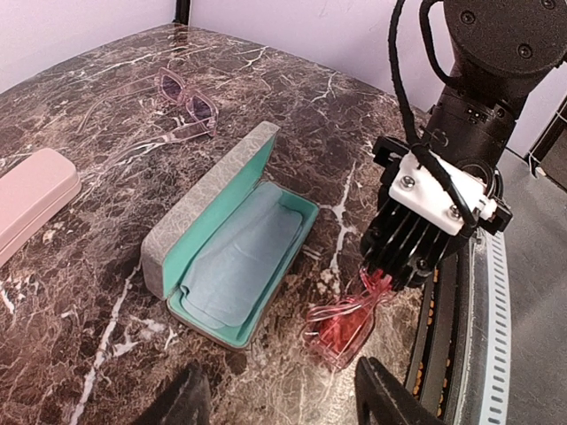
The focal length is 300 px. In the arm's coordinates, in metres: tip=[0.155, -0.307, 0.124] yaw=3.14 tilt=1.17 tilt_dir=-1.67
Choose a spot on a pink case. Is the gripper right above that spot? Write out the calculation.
Pink case: at (42, 183)
Spot straight below the gripper: (245, 408)
Offset right in the picture: about -0.206 m
Offset up in the picture: about 0.151 m
Picture right, in the arm's axes = (cos(yaw), sin(yaw)) = (cos(3.14), sin(3.14)) = (-1.000, 0.002)
Picture up, in the arm's axes = (-sin(yaw), cos(yaw)) = (-0.002, -1.000)
Move = offset right * picture right + offset up * picture up = -0.206 * (-1.000, 0.002) + 0.151 * (-0.002, -1.000) = (0.206, -0.151) m
Goal = tip + move = (0.155, -0.307) + (0.206, -0.151) = (0.361, -0.458) m
Length of the move = sqrt(0.206^2 + (-0.151)^2) = 0.255 m
Lined up (within 0.02 m)? 0.255 >= 0.02, so no
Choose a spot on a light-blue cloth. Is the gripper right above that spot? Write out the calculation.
Light-blue cloth: at (225, 281)
Spot straight below the gripper: (245, 408)
Offset right in the picture: about -0.020 m
Offset up in the picture: about 0.097 m
Picture right, in the arm's axes = (cos(yaw), sin(yaw)) = (cos(3.14), sin(3.14)) = (-1.000, 0.002)
Picture up, in the arm's axes = (-sin(yaw), cos(yaw)) = (-0.002, -1.000)
Move = offset right * picture right + offset up * picture up = -0.020 * (-1.000, 0.002) + 0.097 * (-0.002, -1.000) = (0.020, -0.097) m
Goal = tip + move = (0.155, -0.307) + (0.020, -0.097) = (0.175, -0.404) m
Length of the move = sqrt(0.020^2 + (-0.097)^2) = 0.099 m
Lined up (within 0.02 m)? 0.099 >= 0.02, so no
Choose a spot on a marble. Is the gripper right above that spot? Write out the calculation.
Marble: at (93, 347)
Spot straight below the gripper: (245, 408)
Offset right in the picture: about -0.113 m
Offset up in the picture: about 0.028 m
Picture right, in the arm's axes = (cos(yaw), sin(yaw)) = (cos(3.14), sin(3.14)) = (-1.000, 0.002)
Picture up, in the arm's axes = (-sin(yaw), cos(yaw)) = (-0.002, -1.000)
Move = offset right * picture right + offset up * picture up = -0.113 * (-1.000, 0.002) + 0.028 * (-0.002, -1.000) = (0.113, -0.028) m
Goal = tip + move = (0.155, -0.307) + (0.113, -0.028) = (0.268, -0.335) m
Length of the move = sqrt(0.113^2 + (-0.028)^2) = 0.116 m
Lined up (within 0.02 m)? 0.116 >= 0.02, so no
